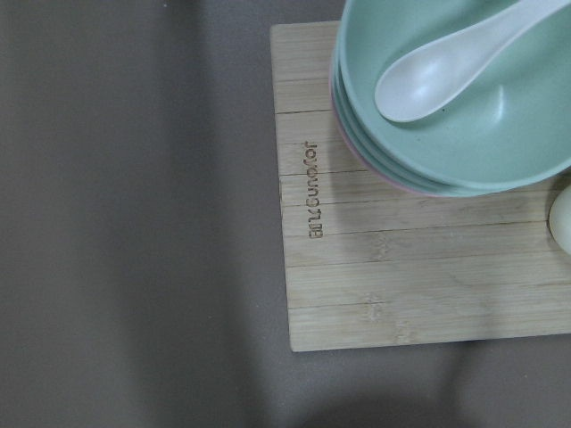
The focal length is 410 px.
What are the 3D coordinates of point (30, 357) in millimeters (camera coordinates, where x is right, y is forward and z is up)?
(-196, 316, -111)

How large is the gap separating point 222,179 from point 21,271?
168 mm

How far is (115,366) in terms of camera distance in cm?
31.5

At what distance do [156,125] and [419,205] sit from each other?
202 mm

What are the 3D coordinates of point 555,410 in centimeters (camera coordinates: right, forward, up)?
(20.7, 31.5, -15.2)

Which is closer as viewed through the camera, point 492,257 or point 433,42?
point 433,42

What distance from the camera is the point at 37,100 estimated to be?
30.6cm

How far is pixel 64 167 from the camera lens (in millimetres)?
308

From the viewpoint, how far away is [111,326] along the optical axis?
31.4 cm

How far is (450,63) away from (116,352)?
30.3 cm

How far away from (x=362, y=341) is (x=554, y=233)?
15.6cm

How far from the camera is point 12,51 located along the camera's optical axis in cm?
30.5

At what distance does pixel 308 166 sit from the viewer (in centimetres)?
29.6

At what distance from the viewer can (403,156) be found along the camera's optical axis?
0.19 m

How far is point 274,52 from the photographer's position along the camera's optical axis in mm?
294

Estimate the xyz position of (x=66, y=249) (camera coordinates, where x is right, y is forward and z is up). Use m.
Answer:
(-0.166, 0.311, -0.028)

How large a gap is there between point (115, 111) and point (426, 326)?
0.28 m

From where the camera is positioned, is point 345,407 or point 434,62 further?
point 345,407

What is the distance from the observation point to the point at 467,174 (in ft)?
0.69

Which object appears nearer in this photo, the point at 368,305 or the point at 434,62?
the point at 434,62

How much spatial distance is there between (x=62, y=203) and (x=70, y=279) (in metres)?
0.06
